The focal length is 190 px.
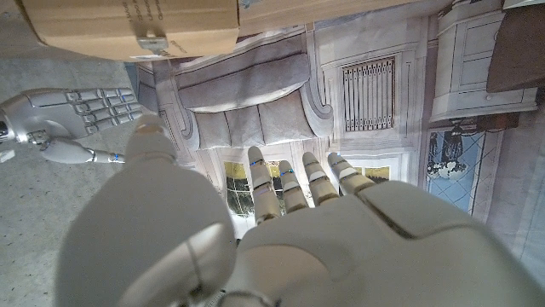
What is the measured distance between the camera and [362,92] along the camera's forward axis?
587 millimetres

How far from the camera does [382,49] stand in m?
0.536

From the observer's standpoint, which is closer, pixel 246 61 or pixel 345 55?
pixel 345 55

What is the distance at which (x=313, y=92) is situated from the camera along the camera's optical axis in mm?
632

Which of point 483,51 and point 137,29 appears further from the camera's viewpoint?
point 483,51

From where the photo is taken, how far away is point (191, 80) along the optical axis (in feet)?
2.634

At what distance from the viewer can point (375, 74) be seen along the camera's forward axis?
56.0 centimetres

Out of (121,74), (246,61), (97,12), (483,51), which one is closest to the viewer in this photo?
(97,12)

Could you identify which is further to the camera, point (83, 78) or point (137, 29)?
point (83, 78)

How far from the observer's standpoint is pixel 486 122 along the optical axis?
51.9cm

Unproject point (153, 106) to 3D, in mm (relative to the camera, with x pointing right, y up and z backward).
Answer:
(-554, 234, -903)

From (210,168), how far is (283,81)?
55.4 cm

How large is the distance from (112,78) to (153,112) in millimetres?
187

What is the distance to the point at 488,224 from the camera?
23.89 inches

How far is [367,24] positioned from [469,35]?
23.8cm

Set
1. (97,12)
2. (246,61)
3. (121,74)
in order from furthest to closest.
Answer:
(121,74)
(246,61)
(97,12)

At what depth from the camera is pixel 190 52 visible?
9.14 inches

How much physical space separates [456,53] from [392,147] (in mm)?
262

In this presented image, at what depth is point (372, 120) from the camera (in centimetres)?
60.5

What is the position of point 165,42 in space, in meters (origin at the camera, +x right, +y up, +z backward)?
(-0.092, 0.095, -0.167)

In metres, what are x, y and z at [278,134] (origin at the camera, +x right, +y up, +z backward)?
(0.031, 0.089, -0.721)

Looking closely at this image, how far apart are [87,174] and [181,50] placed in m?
0.880

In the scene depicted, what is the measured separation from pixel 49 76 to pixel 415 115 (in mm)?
1213
